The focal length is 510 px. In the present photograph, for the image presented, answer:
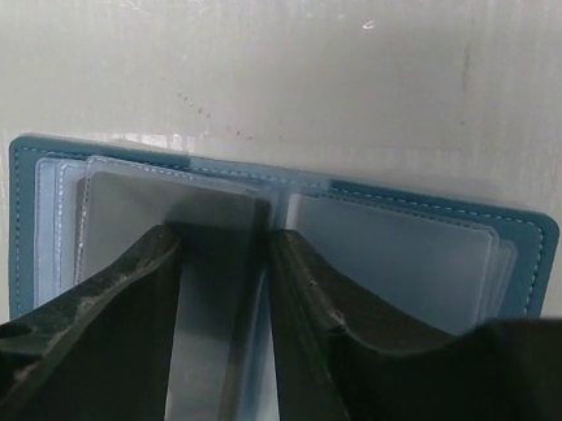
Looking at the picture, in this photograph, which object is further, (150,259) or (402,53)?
(402,53)

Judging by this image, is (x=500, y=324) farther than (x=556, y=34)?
No

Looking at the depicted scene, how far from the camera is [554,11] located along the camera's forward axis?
0.133 m

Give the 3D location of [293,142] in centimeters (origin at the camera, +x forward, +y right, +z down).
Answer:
(14.8, 0.3, -2.0)

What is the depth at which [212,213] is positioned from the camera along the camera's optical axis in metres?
0.150

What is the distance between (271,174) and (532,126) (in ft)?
0.237

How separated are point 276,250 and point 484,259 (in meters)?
0.063

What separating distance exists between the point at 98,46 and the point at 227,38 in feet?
0.125

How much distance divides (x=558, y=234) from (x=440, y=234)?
0.032 meters

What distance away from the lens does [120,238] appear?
155mm

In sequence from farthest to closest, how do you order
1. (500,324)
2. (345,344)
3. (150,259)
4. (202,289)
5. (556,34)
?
1. (202,289)
2. (556,34)
3. (150,259)
4. (345,344)
5. (500,324)

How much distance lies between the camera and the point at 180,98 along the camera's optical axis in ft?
0.477

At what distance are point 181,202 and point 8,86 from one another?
0.064 metres

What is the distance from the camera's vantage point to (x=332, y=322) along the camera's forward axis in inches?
3.19

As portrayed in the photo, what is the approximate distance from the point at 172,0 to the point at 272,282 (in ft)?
0.274

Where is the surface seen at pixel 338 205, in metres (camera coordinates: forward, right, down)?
(0.151, 0.017, -0.002)

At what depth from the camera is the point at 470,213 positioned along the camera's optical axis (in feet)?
0.493

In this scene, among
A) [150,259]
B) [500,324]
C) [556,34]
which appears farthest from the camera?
[556,34]

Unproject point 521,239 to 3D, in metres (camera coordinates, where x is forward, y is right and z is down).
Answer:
(0.151, 0.067, 0.008)

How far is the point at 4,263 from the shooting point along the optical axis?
16.5cm

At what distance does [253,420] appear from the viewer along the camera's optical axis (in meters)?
0.177

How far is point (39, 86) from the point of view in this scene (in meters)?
0.146

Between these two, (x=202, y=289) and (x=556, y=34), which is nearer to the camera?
(x=556, y=34)
